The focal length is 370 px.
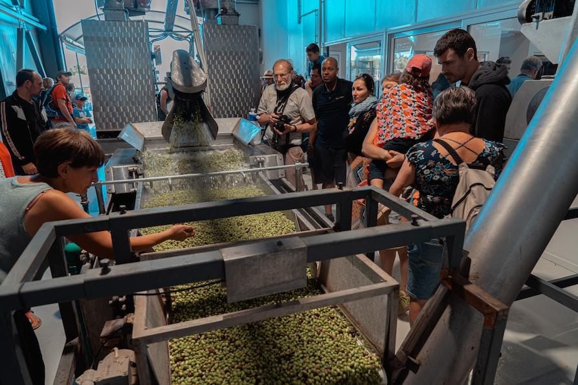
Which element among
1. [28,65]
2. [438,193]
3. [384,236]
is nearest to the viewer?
[384,236]

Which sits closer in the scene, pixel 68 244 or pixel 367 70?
pixel 68 244

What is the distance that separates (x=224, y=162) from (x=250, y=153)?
0.27 meters

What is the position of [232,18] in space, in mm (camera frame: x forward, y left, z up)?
(4344, 672, 2054)

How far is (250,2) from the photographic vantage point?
44.2 feet

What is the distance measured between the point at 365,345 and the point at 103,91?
4235 millimetres

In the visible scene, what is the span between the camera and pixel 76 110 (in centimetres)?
798

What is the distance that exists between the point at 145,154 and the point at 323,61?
6.41 feet

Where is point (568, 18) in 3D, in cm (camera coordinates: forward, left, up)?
(158, -120, 74)

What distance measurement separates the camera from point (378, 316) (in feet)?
4.23

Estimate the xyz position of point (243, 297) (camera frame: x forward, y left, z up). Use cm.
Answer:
(77, 10, -22)

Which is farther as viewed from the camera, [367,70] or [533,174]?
[367,70]

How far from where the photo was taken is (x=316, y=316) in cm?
155

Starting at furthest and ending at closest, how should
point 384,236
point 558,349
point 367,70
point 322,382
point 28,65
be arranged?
point 28,65, point 367,70, point 558,349, point 322,382, point 384,236

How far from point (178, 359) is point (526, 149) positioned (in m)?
1.32

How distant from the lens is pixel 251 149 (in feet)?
11.5

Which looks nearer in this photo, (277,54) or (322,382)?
(322,382)

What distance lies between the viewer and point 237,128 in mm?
4277

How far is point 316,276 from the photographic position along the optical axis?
1780 mm

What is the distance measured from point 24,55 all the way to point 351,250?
379 inches

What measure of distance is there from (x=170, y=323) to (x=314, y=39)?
8.62 meters

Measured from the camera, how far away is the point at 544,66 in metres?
2.80

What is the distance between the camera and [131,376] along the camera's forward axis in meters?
1.01
